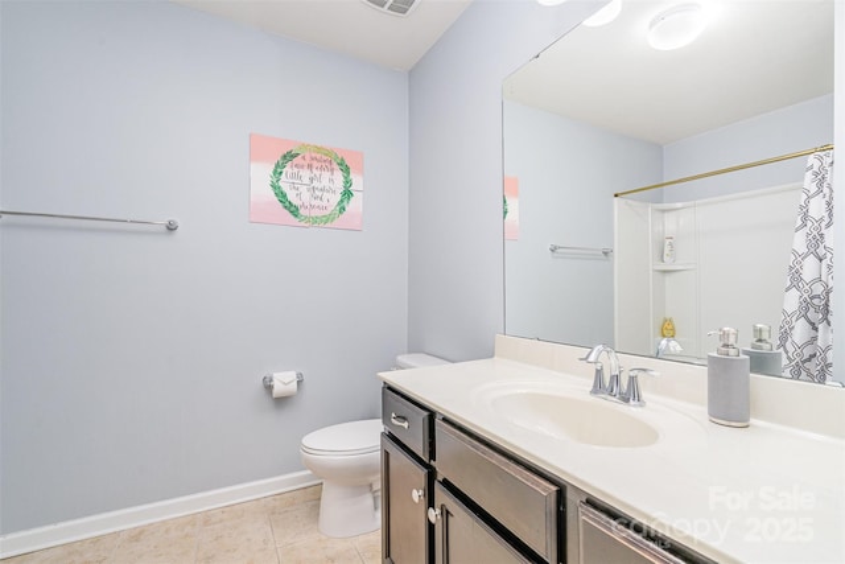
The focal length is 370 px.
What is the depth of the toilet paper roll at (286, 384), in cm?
188.8
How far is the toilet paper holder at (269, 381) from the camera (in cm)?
190.7
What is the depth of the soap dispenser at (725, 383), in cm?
76.1
